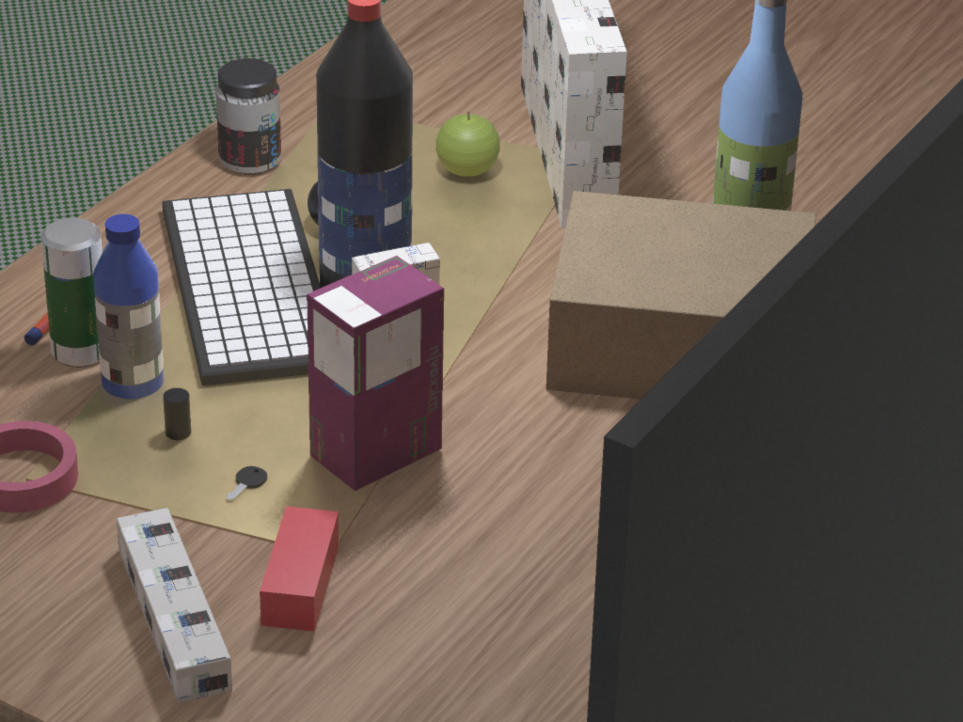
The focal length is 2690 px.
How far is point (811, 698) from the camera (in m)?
2.066
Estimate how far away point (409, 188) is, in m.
2.499
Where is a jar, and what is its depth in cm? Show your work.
Location: (248, 117)
Edge pixels: (246, 58), (249, 174)
Span in the image = √((249 − 246)² + (174 − 58)²) = 116 px
True span ≈ 11.7 cm
Depth = focal length × true span ÷ span in the image = 2690 × 11.7 ÷ 116 = 271.3 cm
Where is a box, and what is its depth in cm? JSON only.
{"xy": [652, 284], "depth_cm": 241.8}
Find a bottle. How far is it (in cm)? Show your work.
Location: (128, 313)
Edge pixels: (96, 308), (159, 304)
Span in the image = √((159 − 96)² + (308 − 304)²) = 63 px
True span ≈ 5.5 cm
Depth = focal length × true span ÷ span in the image = 2690 × 5.5 ÷ 63 = 234.8 cm
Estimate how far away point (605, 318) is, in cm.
239.8
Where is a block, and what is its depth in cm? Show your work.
Location: (299, 569)
Edge pixels: (269, 560), (329, 577)
Span in the image = √((329 − 269)² + (577 − 560)²) = 62 px
True span ≈ 5.2 cm
Depth = focal length × true span ÷ span in the image = 2690 × 5.2 ÷ 62 = 225.6 cm
